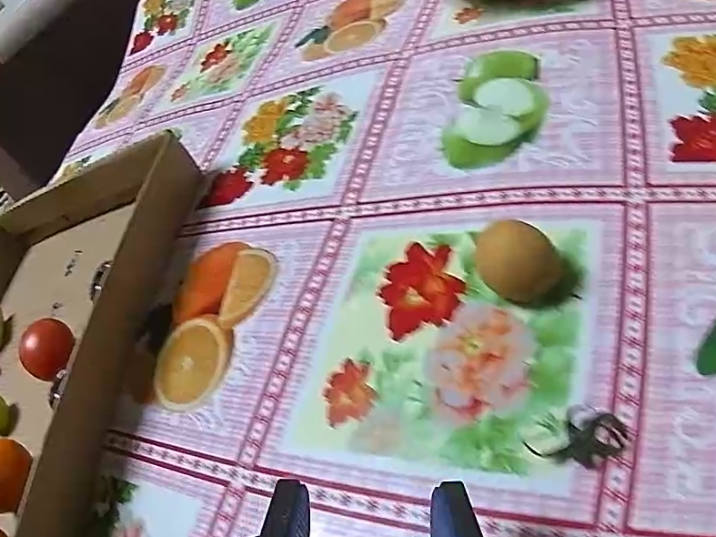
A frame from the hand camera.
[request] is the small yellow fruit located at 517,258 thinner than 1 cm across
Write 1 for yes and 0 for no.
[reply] 0
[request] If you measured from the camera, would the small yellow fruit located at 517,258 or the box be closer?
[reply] The small yellow fruit
